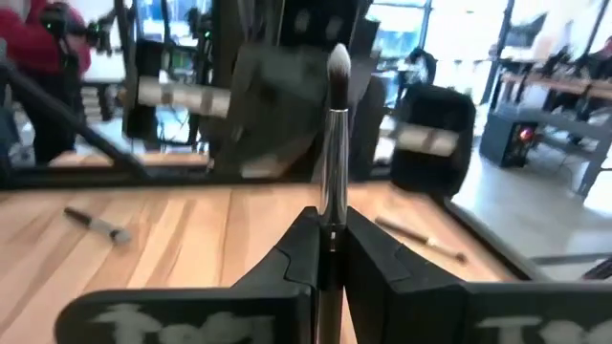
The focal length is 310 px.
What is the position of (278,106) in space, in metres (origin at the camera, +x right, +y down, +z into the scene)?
(-0.012, -0.030, 0.150)

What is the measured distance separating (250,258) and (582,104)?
136.55 inches

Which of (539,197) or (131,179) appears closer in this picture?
(131,179)

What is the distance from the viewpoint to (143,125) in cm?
17.1

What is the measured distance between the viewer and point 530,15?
3.340m

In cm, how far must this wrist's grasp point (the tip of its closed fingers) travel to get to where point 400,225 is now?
38.5

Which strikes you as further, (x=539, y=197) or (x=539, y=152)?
(x=539, y=152)

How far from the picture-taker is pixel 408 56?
14.947ft

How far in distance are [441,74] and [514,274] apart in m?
4.622

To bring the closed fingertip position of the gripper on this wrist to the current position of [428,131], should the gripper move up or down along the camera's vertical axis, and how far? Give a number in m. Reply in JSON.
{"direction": "up", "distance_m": 0.040}

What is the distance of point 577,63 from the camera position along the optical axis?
297.2 cm

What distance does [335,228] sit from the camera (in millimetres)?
93

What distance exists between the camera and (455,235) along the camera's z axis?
45.2cm

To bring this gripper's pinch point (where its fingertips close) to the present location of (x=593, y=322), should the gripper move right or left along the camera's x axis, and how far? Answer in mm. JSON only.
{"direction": "right", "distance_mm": 23}

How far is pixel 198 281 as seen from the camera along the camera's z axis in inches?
13.61

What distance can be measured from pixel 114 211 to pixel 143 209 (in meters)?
0.043

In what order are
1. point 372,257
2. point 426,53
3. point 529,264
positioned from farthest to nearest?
point 426,53 → point 529,264 → point 372,257

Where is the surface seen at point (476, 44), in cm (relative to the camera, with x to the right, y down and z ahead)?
(230.3, -166.4, 412.2)

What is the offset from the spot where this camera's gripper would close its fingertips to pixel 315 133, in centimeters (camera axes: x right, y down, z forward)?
(-0.5, -3.6, 4.0)

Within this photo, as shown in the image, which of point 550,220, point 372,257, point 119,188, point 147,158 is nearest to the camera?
point 372,257

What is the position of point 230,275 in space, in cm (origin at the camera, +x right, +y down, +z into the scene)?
(-8.5, 12.3, 35.7)

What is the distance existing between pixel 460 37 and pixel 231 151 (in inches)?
193.72

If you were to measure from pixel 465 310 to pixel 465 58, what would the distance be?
16.292 feet

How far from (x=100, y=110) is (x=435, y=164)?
172.2 cm

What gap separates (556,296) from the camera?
0.114 feet

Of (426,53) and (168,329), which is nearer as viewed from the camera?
(168,329)

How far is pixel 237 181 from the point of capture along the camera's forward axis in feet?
1.877
